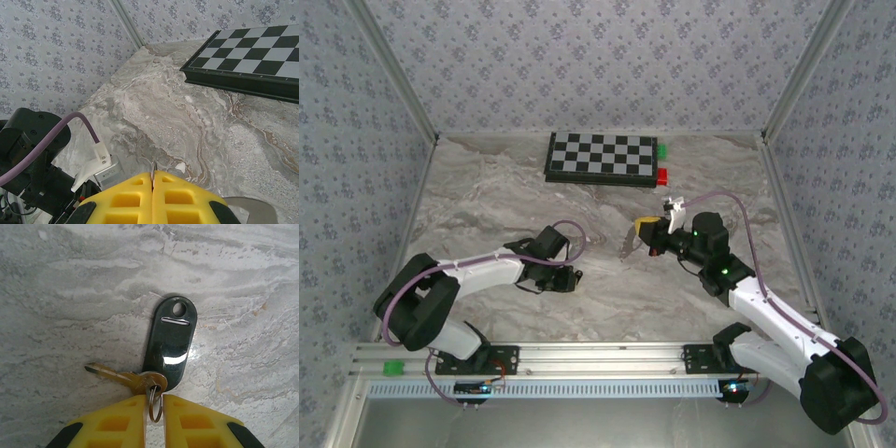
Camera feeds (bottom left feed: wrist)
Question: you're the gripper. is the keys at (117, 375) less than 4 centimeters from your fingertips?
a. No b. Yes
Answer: b. Yes

